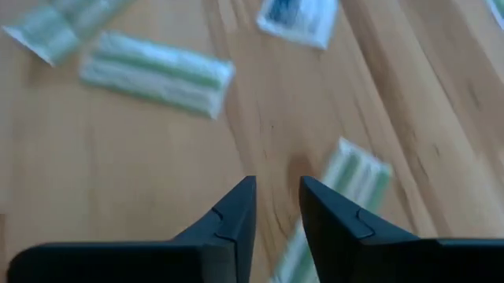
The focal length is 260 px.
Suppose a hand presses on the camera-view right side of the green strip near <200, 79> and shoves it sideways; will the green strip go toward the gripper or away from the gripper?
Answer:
away from the gripper
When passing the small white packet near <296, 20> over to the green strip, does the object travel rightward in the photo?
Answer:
no
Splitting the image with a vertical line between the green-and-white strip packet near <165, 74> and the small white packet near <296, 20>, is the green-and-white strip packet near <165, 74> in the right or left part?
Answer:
left
